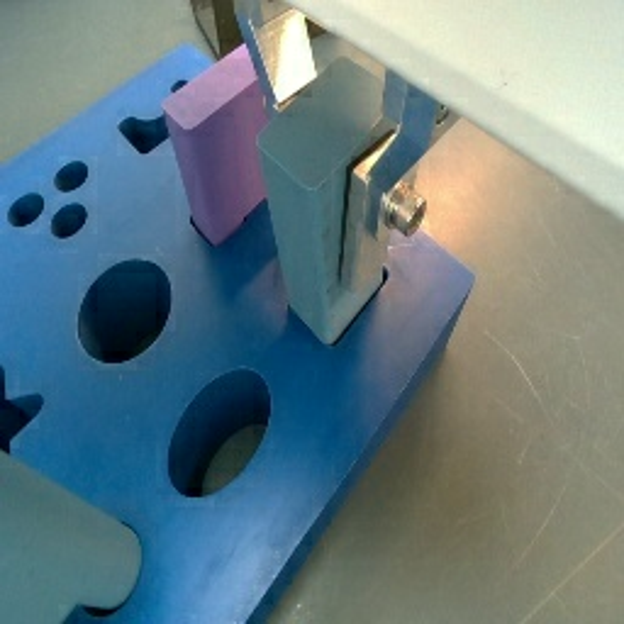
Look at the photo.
Input: If you stretched a string from the spot at (439, 381) straight to the spot at (162, 576), how long would it be? [centimeters] Roughly is fine. Answer in a sentence.
Output: The segment joining the spot at (439, 381) and the spot at (162, 576) has a length of 15 centimetres.
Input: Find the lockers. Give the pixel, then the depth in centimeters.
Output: I can't find the lockers in this picture.
Input: Where in the image do you see the pink block, and how far from the camera (in centimeters)?
Output: (218, 152), 16 centimetres
Input: How far does the spot at (381, 164) sit from the spot at (352, 571)? [centimeters] Roughly is fine. Answer in a sentence.
Output: In the real scene, the spot at (352, 571) and the spot at (381, 164) are separated by 14 centimetres, point to point.
